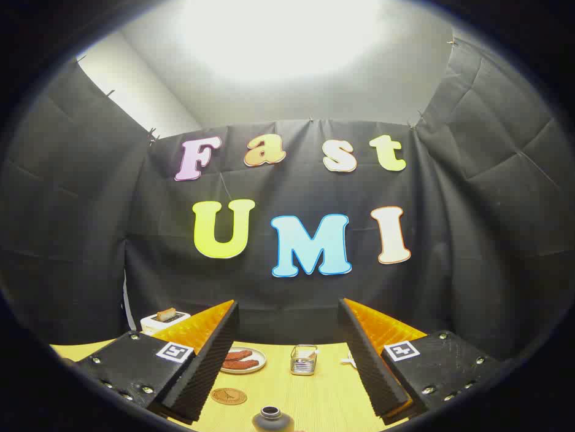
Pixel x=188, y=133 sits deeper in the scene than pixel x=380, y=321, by 114.6cm.
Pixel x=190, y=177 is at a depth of 107.8cm.
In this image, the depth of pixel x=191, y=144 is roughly 120.0cm.
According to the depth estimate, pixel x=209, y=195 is 100.1cm from the camera.
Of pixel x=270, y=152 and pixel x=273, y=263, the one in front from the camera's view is pixel x=273, y=263.
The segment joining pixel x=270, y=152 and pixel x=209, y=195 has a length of 42.9cm.
